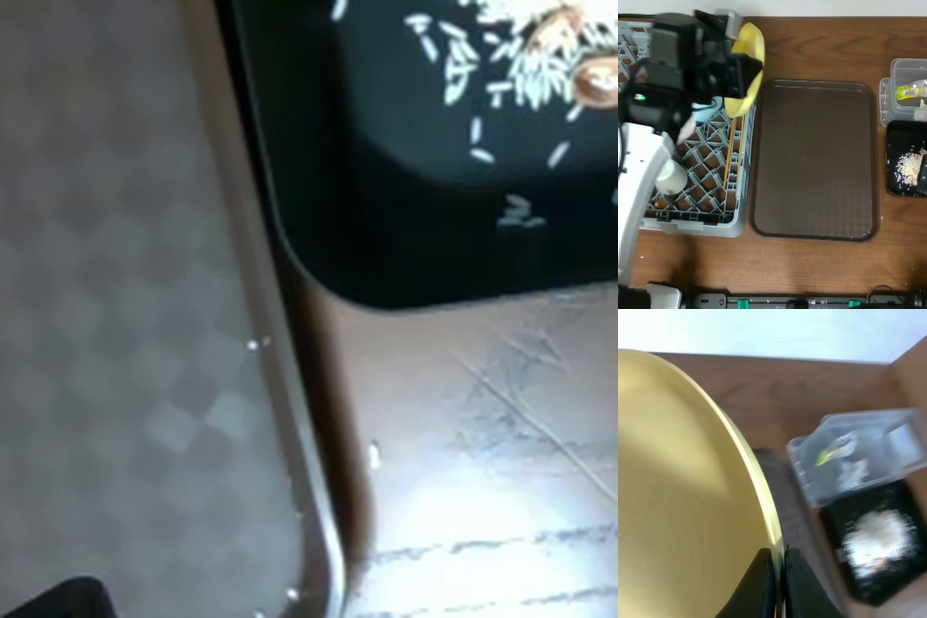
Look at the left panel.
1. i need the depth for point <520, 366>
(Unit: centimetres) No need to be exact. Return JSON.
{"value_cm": 27}
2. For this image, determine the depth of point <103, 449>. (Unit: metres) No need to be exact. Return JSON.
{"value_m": 0.31}
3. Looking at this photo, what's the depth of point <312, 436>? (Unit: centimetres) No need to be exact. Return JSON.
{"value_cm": 28}
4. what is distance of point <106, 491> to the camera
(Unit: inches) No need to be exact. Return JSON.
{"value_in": 12}
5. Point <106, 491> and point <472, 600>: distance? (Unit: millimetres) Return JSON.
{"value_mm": 105}
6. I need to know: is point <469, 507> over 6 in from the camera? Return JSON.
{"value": true}
